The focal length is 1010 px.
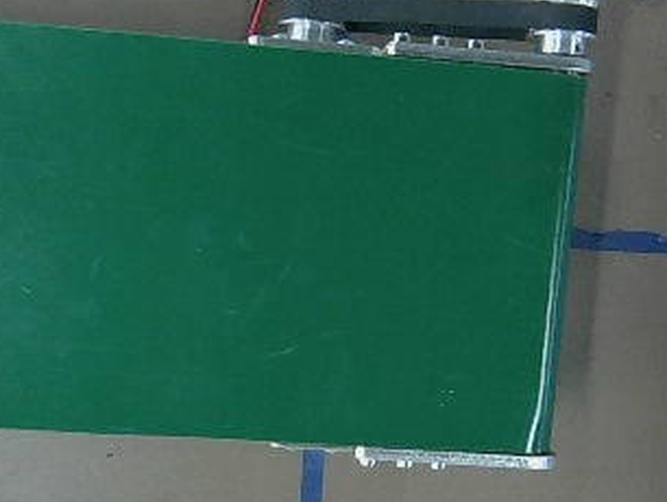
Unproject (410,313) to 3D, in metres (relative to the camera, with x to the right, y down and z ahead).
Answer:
(0.030, 0.024, 0.389)

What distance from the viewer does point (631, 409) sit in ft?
1.554

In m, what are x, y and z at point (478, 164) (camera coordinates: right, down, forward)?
(0.055, -0.033, 0.389)

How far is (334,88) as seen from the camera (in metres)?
0.382

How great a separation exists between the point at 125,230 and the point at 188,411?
0.238 feet

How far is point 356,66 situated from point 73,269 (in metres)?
0.130

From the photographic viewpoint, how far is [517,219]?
1.284ft

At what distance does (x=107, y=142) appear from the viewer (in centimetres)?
37.5

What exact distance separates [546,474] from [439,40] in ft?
0.690

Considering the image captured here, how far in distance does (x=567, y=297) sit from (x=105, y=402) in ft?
0.713

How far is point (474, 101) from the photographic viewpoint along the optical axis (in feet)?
1.269

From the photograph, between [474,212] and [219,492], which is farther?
[219,492]

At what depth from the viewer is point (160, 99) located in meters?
0.376

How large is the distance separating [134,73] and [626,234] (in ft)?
0.773

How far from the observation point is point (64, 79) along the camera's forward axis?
14.67 inches

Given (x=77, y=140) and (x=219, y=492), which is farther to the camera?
(x=219, y=492)

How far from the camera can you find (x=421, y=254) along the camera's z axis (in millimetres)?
389

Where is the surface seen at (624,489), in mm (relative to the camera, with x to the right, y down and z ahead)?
(139, 114, 475)

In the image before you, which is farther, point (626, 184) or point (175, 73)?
point (626, 184)

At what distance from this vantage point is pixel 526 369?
39.3cm

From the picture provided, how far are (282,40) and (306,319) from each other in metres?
0.107
